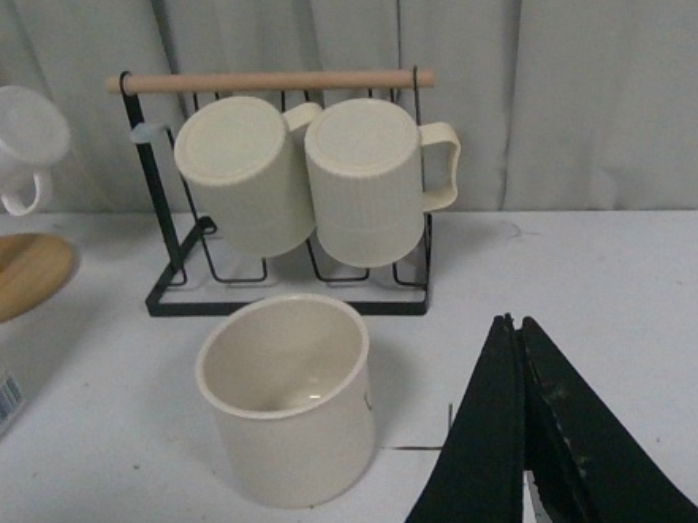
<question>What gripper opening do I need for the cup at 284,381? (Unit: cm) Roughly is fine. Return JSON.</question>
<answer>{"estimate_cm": 8}</answer>
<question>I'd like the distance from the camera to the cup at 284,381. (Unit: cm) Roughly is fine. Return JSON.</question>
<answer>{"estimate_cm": 41}</answer>
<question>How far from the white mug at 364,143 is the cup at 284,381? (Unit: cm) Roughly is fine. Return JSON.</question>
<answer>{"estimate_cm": 16}</answer>
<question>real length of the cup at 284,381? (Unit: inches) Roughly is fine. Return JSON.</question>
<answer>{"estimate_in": 5}</answer>
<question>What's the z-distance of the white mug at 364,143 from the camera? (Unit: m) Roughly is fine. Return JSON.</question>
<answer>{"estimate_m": 0.41}</answer>
